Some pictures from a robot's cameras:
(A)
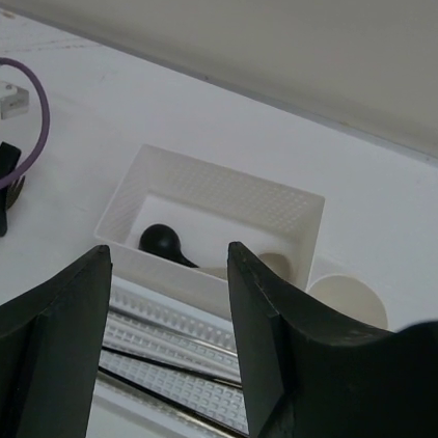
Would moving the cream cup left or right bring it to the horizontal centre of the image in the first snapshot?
left
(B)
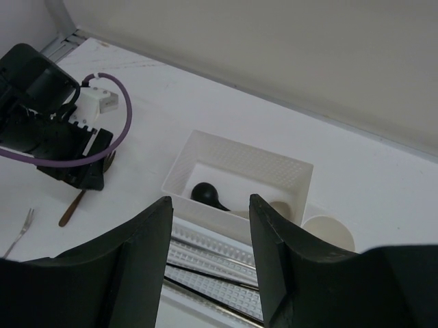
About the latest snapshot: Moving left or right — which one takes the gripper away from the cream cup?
left
